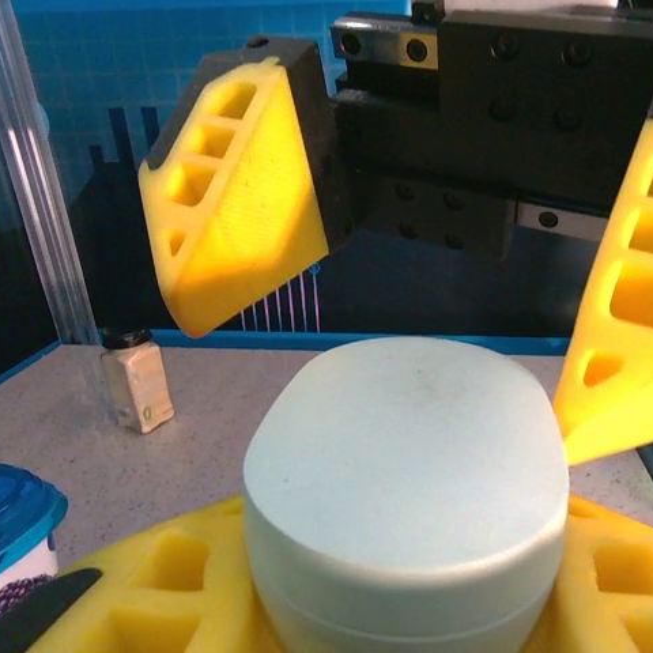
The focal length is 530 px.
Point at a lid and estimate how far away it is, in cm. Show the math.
Position in the image: (407, 475)
Opposite edges: (245, 487), (567, 487)
Apparent size = 567 - 245 = 322 px
Physical size ~ 3.7 cm
Distance = focal length * physical size / apparent size = 530 * 3.7 / 322 = 6.1 cm
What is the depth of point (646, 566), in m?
0.067
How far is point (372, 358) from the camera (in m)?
0.085
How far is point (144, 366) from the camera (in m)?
0.501
